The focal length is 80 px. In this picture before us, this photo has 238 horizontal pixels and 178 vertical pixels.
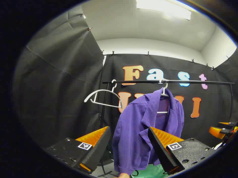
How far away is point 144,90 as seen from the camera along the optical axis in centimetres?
86.4

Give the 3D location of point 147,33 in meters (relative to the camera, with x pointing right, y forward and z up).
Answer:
(0.893, 2.029, 2.258)

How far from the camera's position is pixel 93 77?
2.939 feet

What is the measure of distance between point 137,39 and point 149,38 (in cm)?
47.3

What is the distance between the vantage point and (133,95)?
881 millimetres

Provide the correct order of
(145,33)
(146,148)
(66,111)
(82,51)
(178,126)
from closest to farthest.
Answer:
(146,148)
(178,126)
(66,111)
(82,51)
(145,33)

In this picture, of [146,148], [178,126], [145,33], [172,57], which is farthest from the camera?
[145,33]

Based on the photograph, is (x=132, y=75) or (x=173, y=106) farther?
(x=132, y=75)

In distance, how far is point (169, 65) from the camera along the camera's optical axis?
0.88 metres

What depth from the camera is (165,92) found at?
1.118 feet

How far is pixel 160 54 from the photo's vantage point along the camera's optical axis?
100.9 centimetres

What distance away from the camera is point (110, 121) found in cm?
90.5

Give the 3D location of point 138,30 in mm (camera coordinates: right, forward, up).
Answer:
(569, 1993, 2332)

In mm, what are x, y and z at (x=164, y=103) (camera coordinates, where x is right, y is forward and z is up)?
(216, 333, -84)

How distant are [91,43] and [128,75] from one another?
2.245 ft

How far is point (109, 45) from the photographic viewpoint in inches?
99.82

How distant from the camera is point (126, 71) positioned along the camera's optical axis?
1.04 m

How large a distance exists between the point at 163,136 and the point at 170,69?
3.425ft

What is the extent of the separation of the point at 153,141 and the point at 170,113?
0.26 meters

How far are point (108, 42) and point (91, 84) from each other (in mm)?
2604

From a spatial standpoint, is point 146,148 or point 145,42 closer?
point 146,148

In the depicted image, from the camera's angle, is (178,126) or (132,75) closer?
(178,126)

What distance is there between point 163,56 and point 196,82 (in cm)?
96.5
